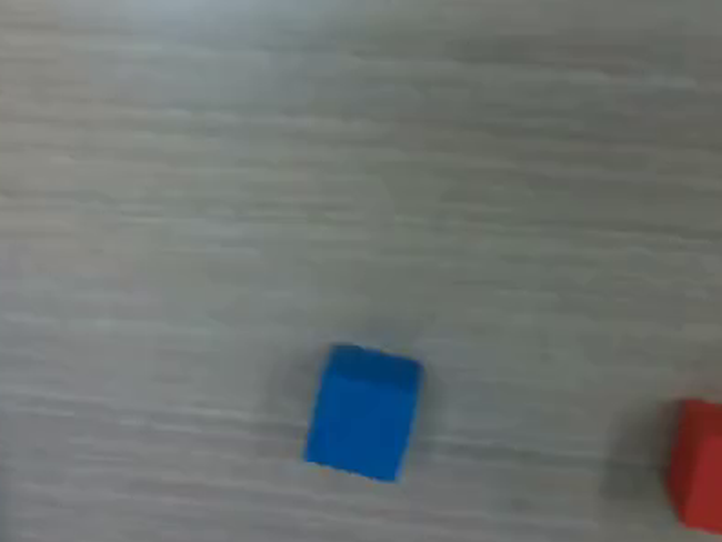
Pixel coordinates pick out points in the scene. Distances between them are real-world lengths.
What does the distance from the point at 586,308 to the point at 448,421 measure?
0.05 meters

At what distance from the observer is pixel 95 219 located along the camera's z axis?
0.30 metres

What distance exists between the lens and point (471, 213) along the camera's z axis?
295mm

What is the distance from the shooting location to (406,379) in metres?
0.29

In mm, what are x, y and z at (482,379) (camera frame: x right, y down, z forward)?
(33, 30, 306)

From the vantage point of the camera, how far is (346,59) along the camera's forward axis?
0.29 metres

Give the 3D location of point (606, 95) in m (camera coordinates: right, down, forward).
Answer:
(0.063, -0.045, 0.284)

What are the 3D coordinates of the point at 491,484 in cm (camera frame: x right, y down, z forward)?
(3.6, 5.9, 31.3)

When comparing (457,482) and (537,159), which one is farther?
(457,482)

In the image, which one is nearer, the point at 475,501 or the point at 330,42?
the point at 330,42

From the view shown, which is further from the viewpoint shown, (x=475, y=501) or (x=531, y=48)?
(x=475, y=501)

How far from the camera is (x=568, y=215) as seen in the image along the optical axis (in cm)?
29.3

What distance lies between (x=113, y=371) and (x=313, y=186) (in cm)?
7.8

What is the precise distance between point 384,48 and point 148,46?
0.06m

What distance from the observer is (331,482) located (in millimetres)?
317

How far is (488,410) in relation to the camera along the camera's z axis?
308mm

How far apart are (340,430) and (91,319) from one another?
0.08 m

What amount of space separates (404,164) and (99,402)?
110mm

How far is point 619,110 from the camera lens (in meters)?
0.28

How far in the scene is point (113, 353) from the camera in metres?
0.31

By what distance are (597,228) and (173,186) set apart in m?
0.11
